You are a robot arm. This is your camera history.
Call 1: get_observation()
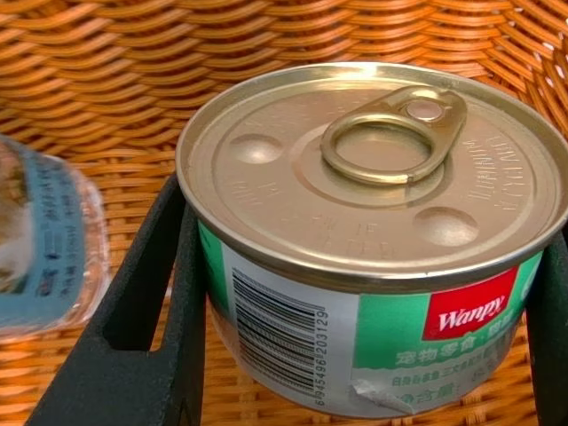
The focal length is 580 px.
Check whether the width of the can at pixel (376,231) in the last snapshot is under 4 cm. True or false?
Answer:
False
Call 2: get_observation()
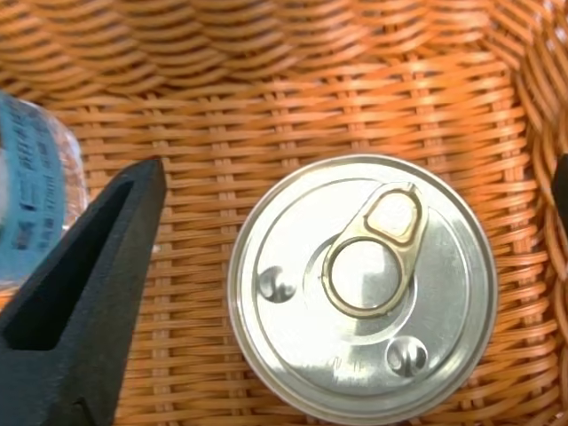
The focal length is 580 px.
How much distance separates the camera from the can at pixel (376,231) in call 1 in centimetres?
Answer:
9.0 cm
